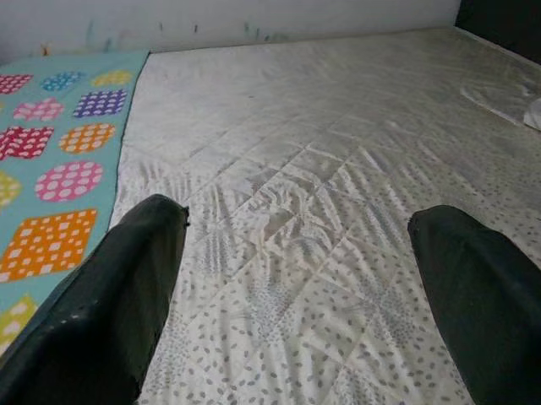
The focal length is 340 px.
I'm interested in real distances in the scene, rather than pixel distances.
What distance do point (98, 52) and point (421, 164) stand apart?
113.8 centimetres

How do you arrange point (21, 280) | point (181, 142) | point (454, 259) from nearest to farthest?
1. point (454, 259)
2. point (21, 280)
3. point (181, 142)

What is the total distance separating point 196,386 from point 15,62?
1.234 m

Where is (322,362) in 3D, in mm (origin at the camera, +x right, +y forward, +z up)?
(61, 414, -195)

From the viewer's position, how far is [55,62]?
113.3 cm

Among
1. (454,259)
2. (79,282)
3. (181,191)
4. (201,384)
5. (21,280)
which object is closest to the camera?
(79,282)

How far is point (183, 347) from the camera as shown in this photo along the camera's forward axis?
435 millimetres

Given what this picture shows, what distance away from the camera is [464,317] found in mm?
78

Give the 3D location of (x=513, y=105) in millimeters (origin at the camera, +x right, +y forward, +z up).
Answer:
(631, 900, 247)

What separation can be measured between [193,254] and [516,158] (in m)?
0.682

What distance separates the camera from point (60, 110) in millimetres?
905

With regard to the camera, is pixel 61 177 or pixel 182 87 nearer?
pixel 61 177

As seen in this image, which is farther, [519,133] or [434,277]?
[519,133]

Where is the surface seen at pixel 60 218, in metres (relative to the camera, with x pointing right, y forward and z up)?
(-0.375, 0.615, -0.033)

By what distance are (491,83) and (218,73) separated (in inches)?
31.69

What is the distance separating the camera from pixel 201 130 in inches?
32.48

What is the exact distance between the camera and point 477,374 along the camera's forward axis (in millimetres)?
75

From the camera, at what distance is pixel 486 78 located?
40.19 inches

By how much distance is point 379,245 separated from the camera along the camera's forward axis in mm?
544

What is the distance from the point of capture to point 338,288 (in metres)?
0.489

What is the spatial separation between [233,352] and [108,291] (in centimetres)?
40.5

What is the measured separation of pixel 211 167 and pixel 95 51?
0.840m

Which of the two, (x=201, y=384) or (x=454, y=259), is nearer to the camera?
(x=454, y=259)
